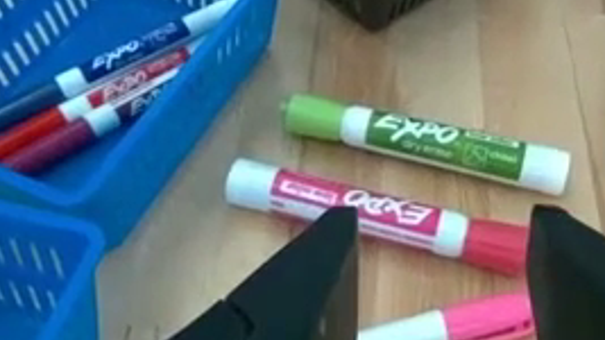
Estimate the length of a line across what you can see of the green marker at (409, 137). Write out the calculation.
Actual size ≈ 12.1 cm
Opposite edges: (281, 107), (568, 175)
Size in pixels = sqrt((568 - 281)^2 + (175 - 107)^2) = 295 px
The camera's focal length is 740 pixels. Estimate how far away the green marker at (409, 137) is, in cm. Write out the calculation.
Distance = focal length * actual size / size in pixels = 740 * 12.1 / 295 = 30.4 cm
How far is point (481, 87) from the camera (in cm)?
33.8
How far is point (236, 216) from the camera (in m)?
0.290
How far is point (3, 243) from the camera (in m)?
0.231
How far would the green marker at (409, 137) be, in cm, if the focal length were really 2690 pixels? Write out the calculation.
Distance = focal length * actual size / size in pixels = 2690 * 12.1 / 295 = 110.3 cm
